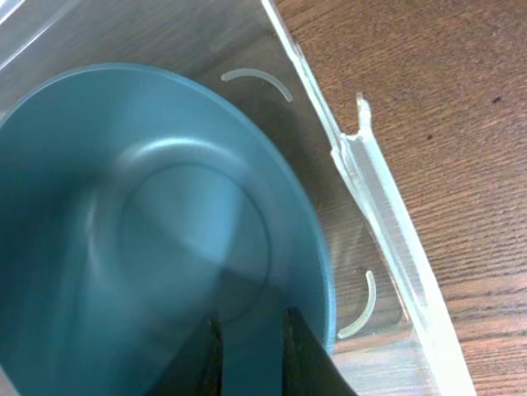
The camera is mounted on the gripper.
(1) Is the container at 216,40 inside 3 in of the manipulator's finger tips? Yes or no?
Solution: No
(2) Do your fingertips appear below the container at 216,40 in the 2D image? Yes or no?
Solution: Yes
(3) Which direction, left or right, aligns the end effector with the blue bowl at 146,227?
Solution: Left
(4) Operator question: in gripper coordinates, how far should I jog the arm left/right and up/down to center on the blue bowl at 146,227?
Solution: 53 mm left, 26 mm down
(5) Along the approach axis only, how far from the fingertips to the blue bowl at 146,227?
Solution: 101 mm
